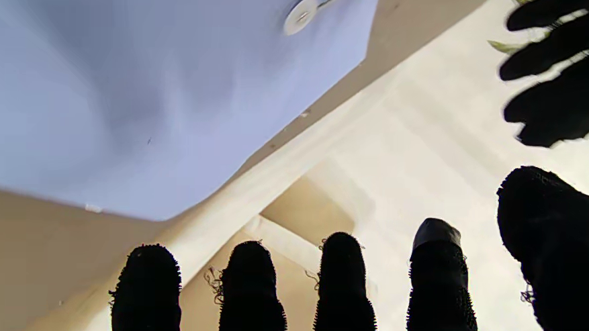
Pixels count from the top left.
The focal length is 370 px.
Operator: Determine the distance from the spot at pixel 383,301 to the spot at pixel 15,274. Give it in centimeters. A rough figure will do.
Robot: 41 centimeters
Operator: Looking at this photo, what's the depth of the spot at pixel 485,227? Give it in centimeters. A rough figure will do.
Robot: 58 centimeters
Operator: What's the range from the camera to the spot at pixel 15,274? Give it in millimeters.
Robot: 314 millimeters
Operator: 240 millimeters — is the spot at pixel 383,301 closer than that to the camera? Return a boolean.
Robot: False
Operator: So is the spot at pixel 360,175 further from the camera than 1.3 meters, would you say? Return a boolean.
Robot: False
